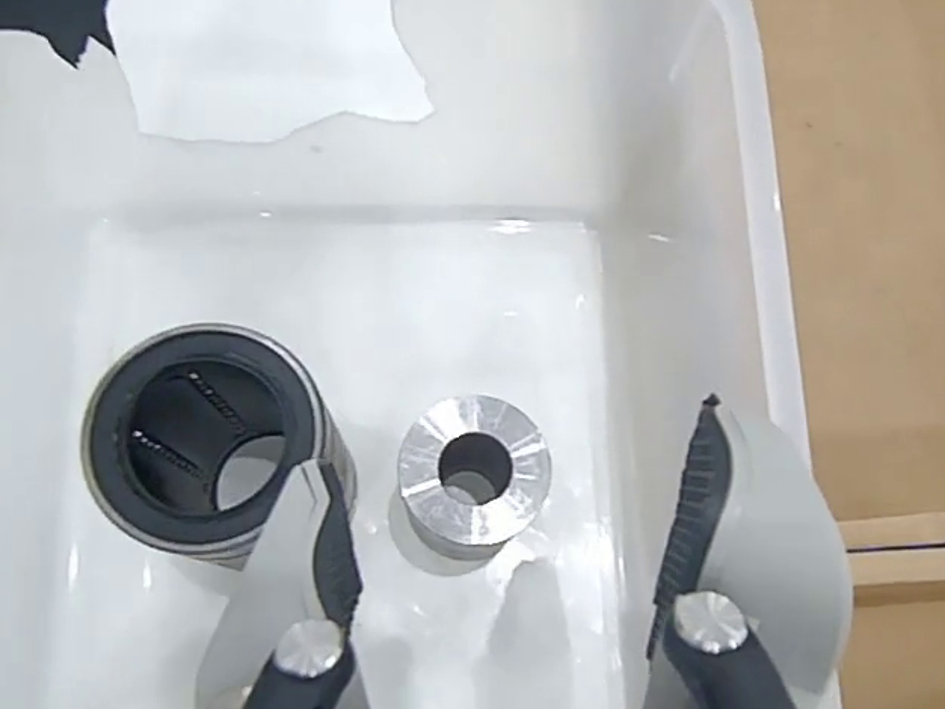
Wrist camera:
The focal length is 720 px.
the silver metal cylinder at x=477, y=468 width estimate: 3.9 cm
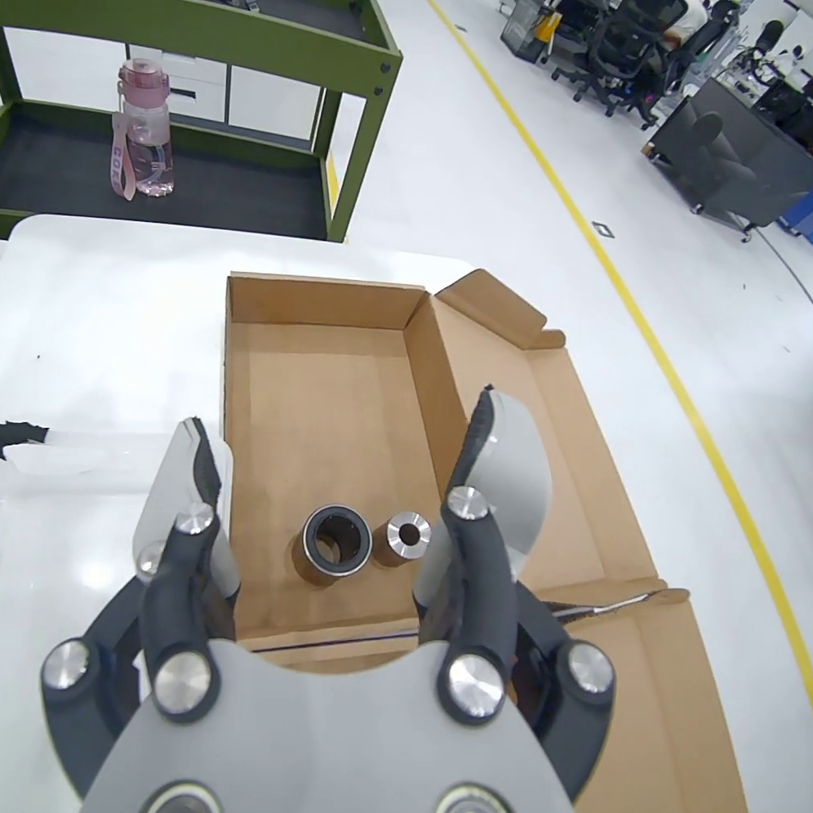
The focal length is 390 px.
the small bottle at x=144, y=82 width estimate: 7.2 cm
